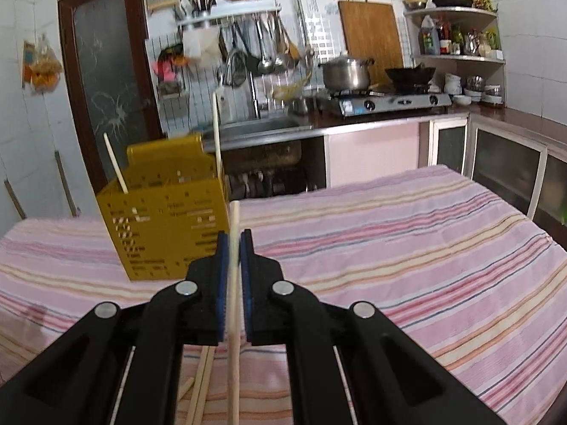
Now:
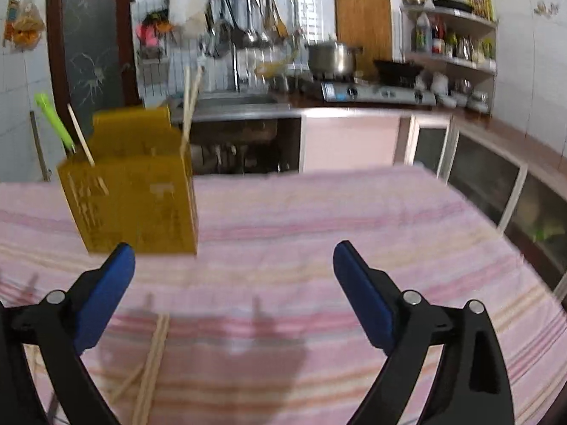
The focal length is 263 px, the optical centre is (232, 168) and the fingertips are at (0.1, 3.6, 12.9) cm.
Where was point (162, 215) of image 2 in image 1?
[203, 238]
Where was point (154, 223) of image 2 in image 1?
[195, 246]
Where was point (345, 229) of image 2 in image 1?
[379, 234]
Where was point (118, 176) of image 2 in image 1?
[157, 203]
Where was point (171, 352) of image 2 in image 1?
[219, 366]
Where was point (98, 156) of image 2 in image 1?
[135, 186]
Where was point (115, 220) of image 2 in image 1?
[156, 245]
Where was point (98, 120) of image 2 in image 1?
[132, 151]
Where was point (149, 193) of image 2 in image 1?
[188, 217]
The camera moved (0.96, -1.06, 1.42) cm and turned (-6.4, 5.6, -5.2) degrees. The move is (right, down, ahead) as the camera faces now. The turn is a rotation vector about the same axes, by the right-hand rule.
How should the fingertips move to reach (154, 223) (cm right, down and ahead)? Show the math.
Same point in image 1: (195, 246)
Lens distortion: too large to triangulate
Estimated depth ≈ 28.5 cm
Right of the camera ≈ -8.9 cm
Down from the camera ≈ 6.2 cm
From the fingertips = (right, down, depth) − fingertips = (-8.9, 6.2, 28.5) − (0.1, 3.6, 12.9) = (-9.0, 2.6, 15.6) cm
Between the fingers? no
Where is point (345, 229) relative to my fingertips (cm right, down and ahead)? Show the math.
Same point in image 1: (379, 234)
Lens distortion: too large to triangulate
Estimated depth ≈ 32.4 cm
Right of the camera ≈ 15.1 cm
Down from the camera ≈ 8.1 cm
From the fingertips = (right, down, depth) − fingertips = (15.1, 8.1, 32.4) − (0.1, 3.6, 12.9) = (15.0, 4.5, 19.5) cm
Between the fingers? no
